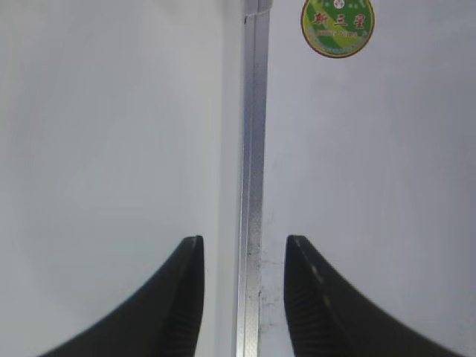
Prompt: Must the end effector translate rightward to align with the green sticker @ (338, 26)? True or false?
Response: true

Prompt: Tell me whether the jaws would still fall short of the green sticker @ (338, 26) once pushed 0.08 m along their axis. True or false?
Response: true

